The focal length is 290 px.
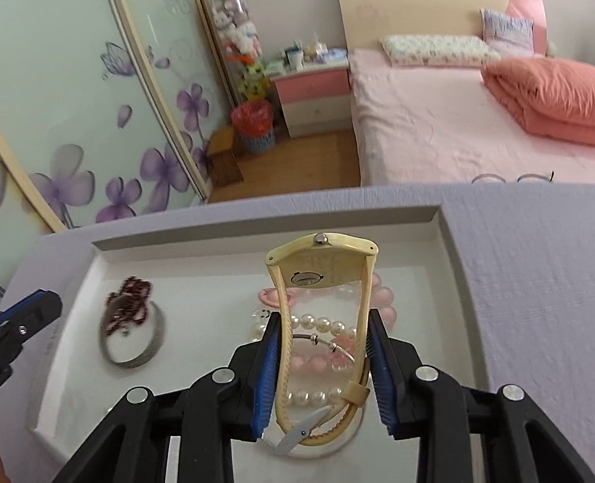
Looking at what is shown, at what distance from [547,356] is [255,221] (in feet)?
0.728

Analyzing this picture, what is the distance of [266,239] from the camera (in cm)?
22.0

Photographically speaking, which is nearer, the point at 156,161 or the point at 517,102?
the point at 517,102

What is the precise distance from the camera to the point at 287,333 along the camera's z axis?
10.5 centimetres

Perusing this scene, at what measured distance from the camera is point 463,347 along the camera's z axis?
13.1 cm

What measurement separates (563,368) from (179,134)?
5.189 ft

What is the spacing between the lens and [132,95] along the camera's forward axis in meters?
1.029

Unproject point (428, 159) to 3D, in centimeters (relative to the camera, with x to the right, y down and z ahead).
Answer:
(35.8, -23.2, 73.4)

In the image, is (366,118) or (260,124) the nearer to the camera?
(366,118)

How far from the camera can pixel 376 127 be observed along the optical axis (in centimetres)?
91.8

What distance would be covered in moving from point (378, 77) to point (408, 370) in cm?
144.7

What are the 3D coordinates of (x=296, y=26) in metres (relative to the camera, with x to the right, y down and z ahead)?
(-0.045, -1.409, 1.550)

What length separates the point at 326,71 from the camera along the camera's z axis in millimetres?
1481

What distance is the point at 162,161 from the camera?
127.4cm

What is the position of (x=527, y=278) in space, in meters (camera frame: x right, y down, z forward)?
(0.159, 0.026, 0.158)

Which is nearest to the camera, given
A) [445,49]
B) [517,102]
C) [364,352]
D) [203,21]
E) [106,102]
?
[364,352]

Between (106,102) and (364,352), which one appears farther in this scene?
(106,102)

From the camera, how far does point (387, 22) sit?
138.9 centimetres

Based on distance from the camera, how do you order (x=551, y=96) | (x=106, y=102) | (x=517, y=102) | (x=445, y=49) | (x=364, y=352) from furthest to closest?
(x=445, y=49) → (x=106, y=102) → (x=517, y=102) → (x=551, y=96) → (x=364, y=352)

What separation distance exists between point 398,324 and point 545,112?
3.261 feet

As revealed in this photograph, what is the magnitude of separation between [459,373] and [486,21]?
207.4 centimetres

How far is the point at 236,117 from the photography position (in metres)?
1.696

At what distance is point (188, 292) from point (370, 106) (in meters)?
1.056
